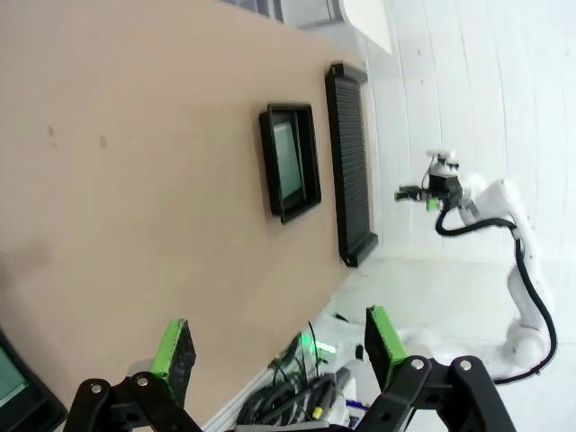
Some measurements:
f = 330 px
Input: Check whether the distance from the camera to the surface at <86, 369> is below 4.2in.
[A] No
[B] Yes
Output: A
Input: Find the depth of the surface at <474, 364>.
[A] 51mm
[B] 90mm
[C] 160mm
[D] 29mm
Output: B
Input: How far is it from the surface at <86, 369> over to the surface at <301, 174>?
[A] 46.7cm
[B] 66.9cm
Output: A
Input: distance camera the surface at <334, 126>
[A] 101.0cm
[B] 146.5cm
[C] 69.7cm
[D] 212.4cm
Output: C
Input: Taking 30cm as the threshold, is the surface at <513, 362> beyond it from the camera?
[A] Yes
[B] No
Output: A
